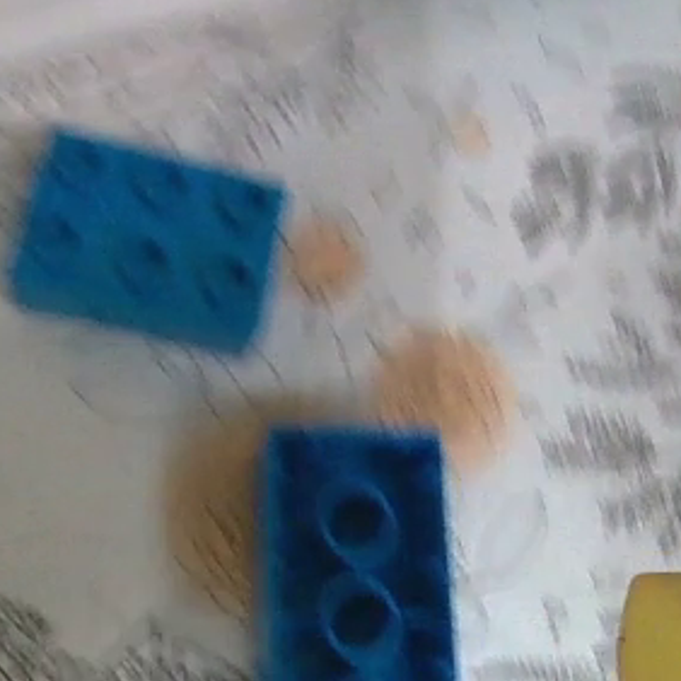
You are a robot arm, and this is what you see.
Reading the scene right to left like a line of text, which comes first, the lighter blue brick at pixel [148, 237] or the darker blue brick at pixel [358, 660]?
the darker blue brick

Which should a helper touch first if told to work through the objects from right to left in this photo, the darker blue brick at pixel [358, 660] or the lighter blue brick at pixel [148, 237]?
the darker blue brick

